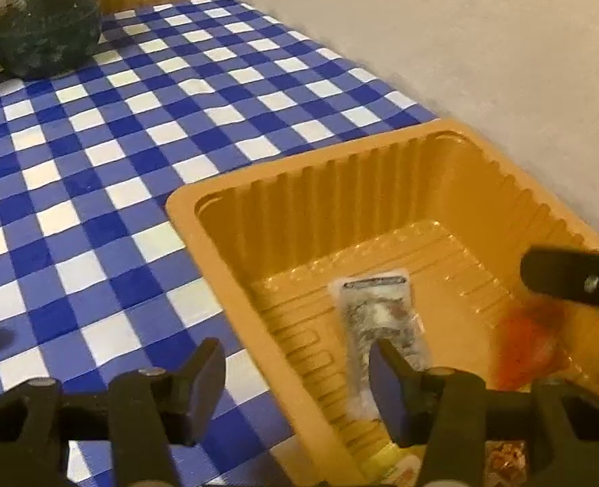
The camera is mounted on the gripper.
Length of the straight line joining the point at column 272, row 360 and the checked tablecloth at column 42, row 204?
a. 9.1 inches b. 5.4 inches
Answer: a
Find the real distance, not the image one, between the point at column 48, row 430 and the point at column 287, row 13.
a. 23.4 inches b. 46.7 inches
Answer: a
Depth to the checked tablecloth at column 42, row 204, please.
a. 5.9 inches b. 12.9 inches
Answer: b
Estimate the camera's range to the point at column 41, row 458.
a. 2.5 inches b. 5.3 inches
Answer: a
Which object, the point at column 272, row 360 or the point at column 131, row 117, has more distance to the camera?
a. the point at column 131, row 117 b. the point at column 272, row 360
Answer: a
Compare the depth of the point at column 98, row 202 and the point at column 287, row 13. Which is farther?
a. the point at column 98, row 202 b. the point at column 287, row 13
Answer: b
